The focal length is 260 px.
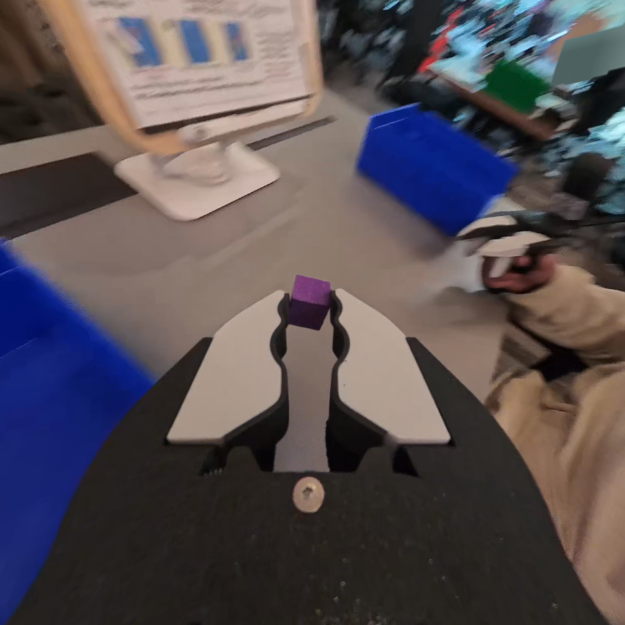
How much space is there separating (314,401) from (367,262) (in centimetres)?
25.3

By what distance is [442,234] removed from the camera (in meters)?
0.543

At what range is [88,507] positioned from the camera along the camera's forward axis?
51 mm

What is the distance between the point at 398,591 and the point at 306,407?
0.850 feet

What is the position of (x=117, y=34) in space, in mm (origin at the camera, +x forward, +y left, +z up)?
(224, 167, 237)

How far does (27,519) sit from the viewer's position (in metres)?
0.192

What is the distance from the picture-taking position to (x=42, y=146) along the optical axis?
1.300ft

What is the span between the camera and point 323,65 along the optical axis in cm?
314.4

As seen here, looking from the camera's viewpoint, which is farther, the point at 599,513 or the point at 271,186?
the point at 271,186

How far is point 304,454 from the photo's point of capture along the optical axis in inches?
10.38

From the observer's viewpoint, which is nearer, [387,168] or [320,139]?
[387,168]

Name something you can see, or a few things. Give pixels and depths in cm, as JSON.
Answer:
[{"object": "purple cube", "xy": [309, 302], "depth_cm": 13.4}]

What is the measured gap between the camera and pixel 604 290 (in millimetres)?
417

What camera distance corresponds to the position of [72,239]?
0.327m

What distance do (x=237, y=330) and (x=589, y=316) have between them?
1.870 feet

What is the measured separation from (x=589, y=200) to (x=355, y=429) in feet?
1.536

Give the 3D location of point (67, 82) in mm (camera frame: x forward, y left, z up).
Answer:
(1645, 1535, 1441)

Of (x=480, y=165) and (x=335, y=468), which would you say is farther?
(x=480, y=165)
